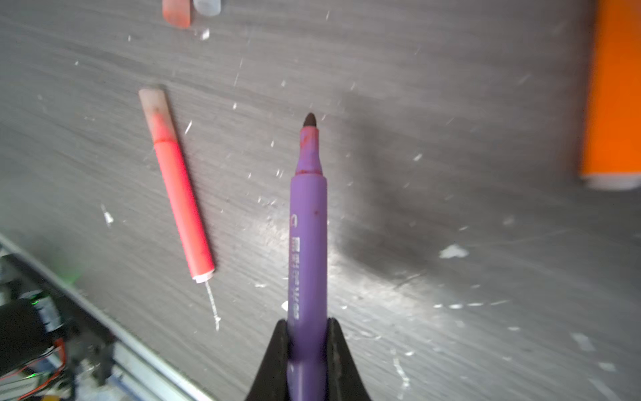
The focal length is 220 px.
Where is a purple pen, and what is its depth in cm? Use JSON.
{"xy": [303, 302], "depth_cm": 7.6}
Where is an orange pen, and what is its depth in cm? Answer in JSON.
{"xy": [152, 96], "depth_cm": 15.8}
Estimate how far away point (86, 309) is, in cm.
24.6
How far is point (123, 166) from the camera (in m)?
0.192
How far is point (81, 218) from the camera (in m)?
0.225
